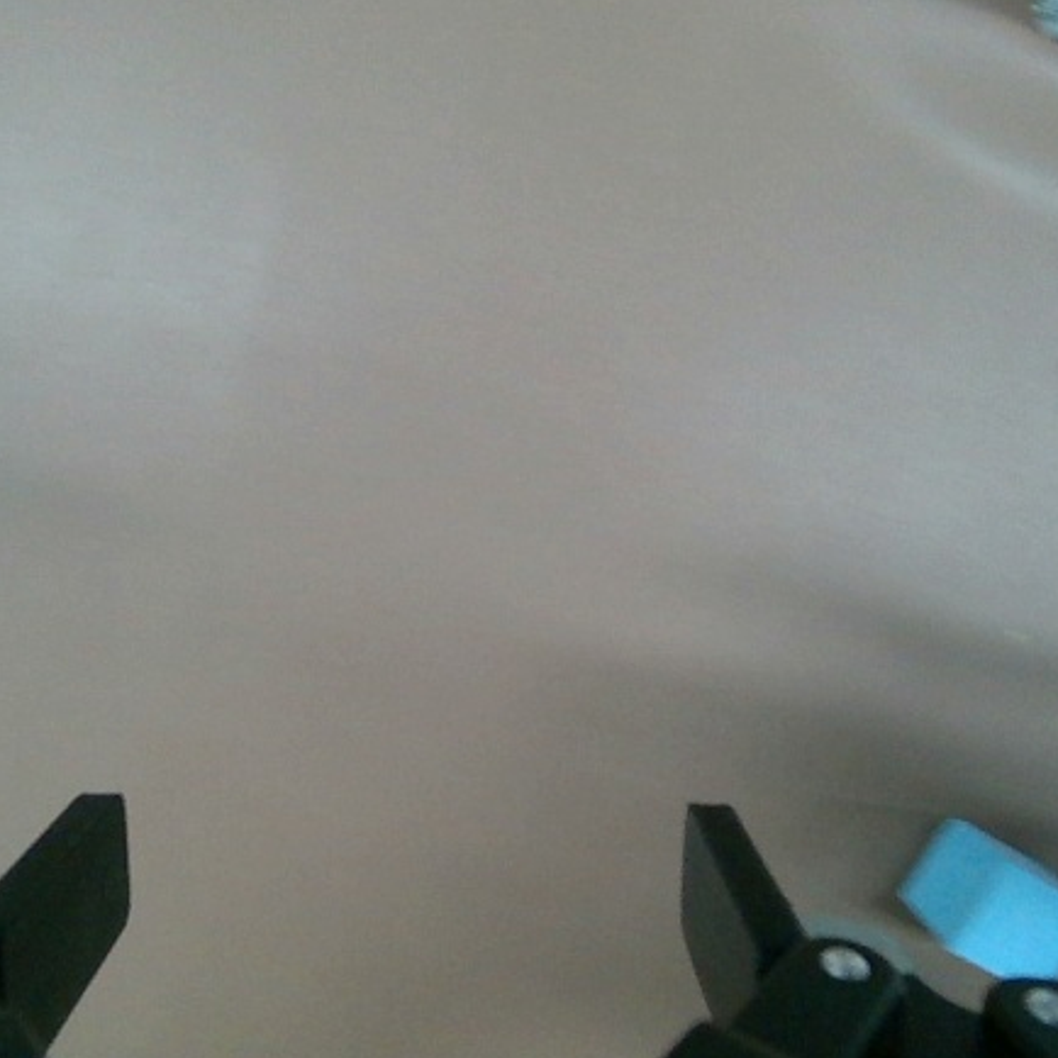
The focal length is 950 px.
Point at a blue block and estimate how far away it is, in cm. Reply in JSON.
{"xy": [995, 895], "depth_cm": 51.5}
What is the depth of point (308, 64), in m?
0.531
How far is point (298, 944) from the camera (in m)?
0.580
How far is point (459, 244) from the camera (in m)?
0.540
